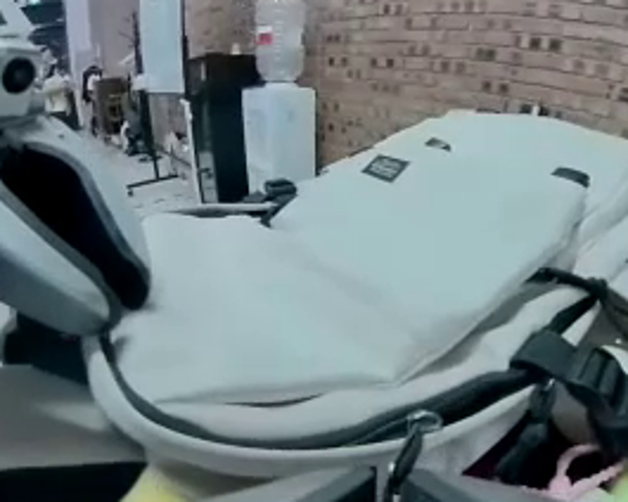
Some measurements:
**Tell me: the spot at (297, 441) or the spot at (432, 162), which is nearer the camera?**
the spot at (297, 441)

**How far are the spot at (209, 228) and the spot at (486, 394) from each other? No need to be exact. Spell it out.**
twenty-six centimetres

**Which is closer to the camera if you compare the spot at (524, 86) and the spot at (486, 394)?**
the spot at (486, 394)

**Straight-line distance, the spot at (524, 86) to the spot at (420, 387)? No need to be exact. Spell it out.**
one hundred thirty-six centimetres

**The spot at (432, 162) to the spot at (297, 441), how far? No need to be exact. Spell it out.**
twenty-eight centimetres

